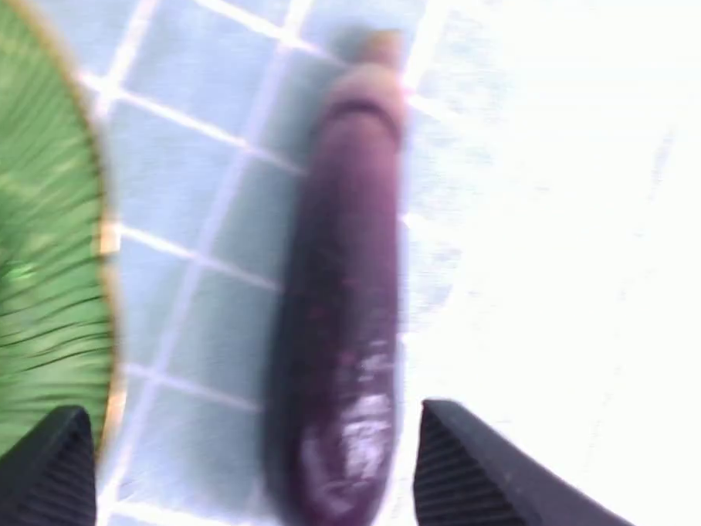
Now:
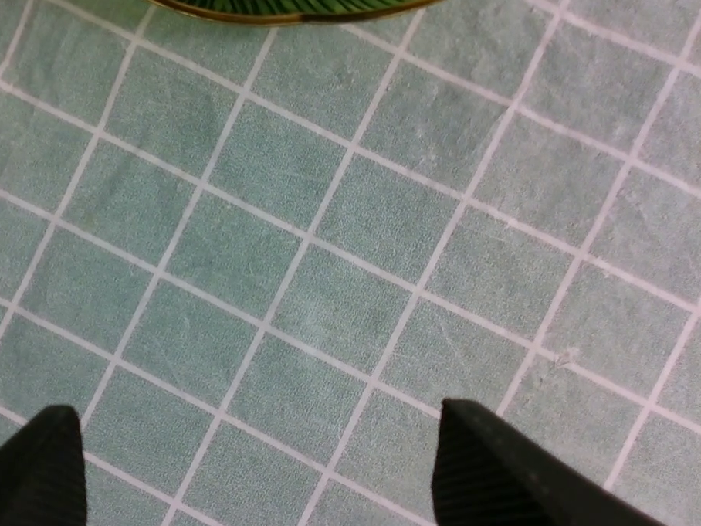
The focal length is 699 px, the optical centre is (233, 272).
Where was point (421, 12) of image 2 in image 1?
out of view
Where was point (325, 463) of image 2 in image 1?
out of view
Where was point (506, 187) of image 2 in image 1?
out of view
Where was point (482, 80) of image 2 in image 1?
out of view
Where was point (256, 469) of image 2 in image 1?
out of view
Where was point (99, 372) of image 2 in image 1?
out of view
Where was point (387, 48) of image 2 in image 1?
out of view
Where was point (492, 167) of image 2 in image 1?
out of view
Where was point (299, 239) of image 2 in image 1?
out of view
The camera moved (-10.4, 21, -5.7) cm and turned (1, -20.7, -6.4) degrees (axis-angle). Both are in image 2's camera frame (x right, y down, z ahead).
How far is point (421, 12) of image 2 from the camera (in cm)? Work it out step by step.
Match in image 1: out of view, so can't triangulate
Depth by eye ≈ 28.1 cm
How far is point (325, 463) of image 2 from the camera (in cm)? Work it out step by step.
Match in image 1: out of view, so can't triangulate
Depth by eye ≈ 28.3 cm
